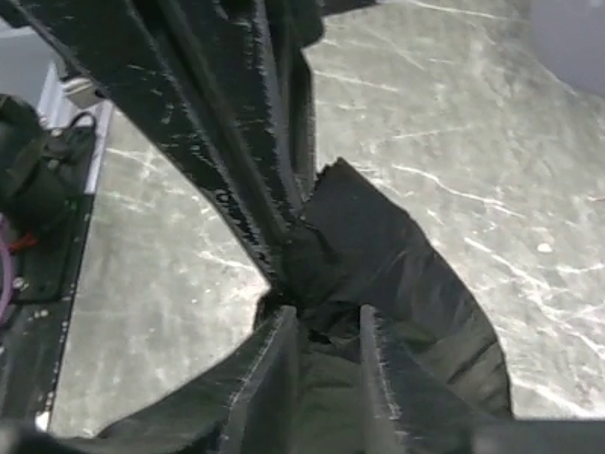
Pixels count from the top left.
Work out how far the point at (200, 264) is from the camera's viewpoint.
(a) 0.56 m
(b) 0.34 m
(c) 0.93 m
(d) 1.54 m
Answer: a
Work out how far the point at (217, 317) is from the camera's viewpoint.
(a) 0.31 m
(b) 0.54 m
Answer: b
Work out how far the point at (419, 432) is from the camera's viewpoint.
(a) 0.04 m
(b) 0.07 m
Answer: b
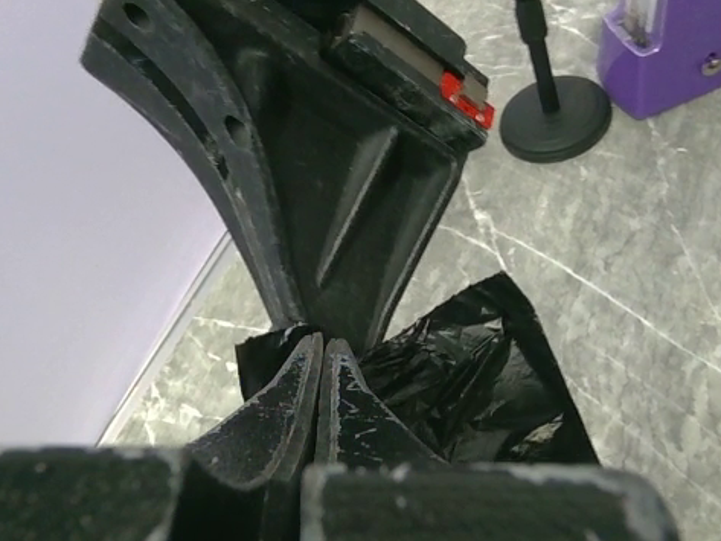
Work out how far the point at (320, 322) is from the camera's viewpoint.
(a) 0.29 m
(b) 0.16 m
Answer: b
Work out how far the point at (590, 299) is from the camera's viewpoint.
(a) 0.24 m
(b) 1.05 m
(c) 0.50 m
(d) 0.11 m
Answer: c
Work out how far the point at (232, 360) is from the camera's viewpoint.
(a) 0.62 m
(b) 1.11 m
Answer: a
